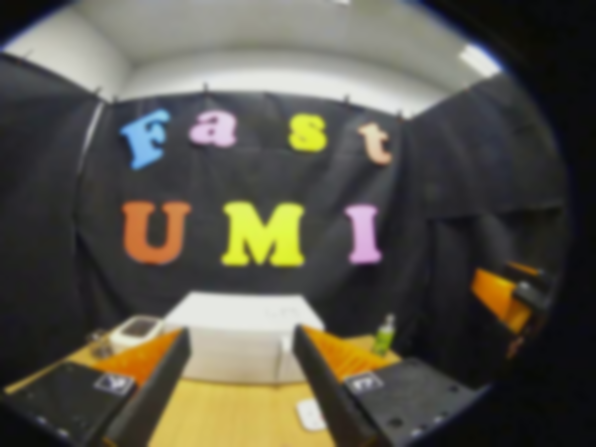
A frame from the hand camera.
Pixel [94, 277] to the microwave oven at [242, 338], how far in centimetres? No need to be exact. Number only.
77

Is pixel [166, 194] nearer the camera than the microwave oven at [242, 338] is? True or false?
False.

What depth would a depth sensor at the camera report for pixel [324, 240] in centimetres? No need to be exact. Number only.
93

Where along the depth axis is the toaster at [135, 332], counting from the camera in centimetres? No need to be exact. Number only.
41

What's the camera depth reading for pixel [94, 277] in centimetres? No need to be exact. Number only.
62

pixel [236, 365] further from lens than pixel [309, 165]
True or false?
False.

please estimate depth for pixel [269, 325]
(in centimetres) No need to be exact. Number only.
46

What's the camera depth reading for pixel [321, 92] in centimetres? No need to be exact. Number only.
110

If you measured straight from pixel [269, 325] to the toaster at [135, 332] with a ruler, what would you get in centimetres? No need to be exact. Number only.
38

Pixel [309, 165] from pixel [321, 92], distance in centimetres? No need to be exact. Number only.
61

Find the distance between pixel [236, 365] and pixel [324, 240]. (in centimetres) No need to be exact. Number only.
65

